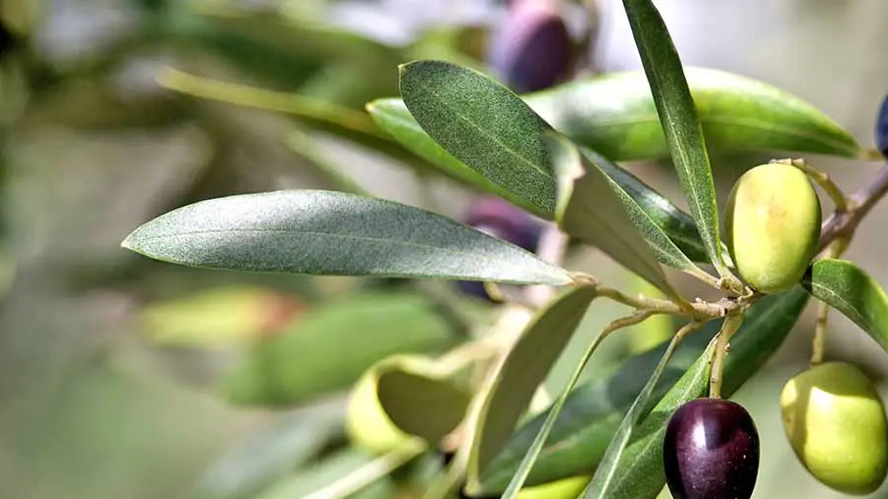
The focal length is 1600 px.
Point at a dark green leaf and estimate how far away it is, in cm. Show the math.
Pixel: (333, 240)
Edge pixels: (131, 233), (569, 278)
Apparent size = sqrt((569 - 131)**2 + (278 - 233)**2) = 440 px
True size ~ 6.4 cm
Distance from the camera = focal length * true size / apparent size = 1600 * 6.4 / 440 = 23.3 cm
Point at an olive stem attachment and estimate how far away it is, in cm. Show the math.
Pixel: (722, 352)
Edge pixels: (711, 396), (733, 312)
Apparent size = sqrt((733 - 711)**2 + (396 - 312)**2) = 87 px
True size ~ 1.3 cm
Distance from the camera = focal length * true size / apparent size = 1600 * 1.3 / 87 = 23.9 cm
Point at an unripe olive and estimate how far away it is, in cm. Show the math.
Pixel: (837, 427)
Edge pixels: (810, 369), (869, 492)
Apparent size = sqrt((869 - 810)**2 + (492 - 369)**2) = 136 px
True size ~ 2.1 cm
Distance from the camera = focal length * true size / apparent size = 1600 * 2.1 / 136 = 24.7 cm
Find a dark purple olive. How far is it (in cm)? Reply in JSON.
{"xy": [711, 460], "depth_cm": 22.1}
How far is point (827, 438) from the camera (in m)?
0.25
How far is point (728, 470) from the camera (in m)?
0.22
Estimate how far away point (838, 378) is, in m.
0.25
